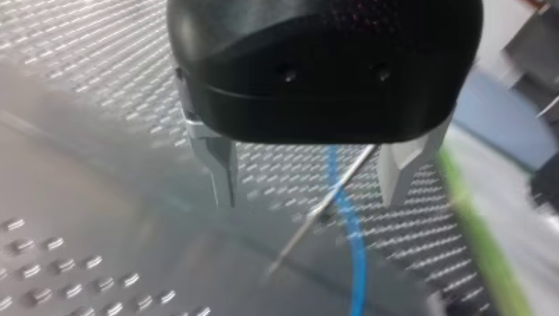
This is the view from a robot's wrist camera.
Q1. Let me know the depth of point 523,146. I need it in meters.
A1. About 1.057 meters from the camera.

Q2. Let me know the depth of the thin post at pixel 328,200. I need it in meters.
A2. About 0.348 meters from the camera.

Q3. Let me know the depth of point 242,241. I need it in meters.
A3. About 0.276 meters from the camera.

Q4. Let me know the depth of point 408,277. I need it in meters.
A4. About 0.347 meters from the camera.

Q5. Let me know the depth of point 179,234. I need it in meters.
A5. About 0.253 meters from the camera.

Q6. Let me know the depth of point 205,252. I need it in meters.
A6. About 0.252 meters from the camera.

